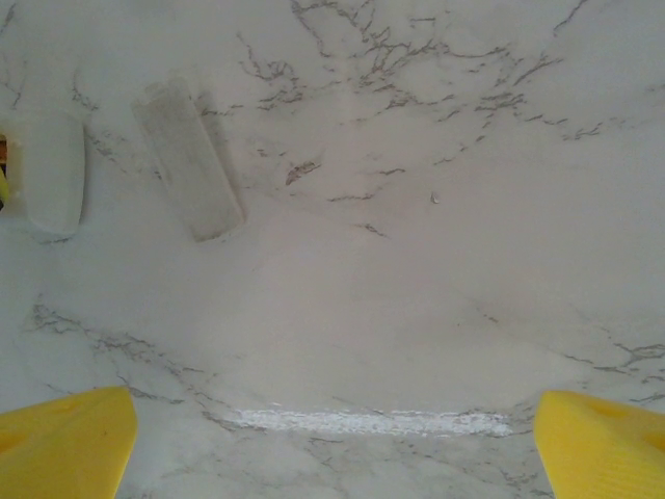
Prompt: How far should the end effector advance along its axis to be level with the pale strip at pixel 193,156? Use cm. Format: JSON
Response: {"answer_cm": 8.4}

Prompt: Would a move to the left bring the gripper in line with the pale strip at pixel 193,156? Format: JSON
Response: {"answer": true}

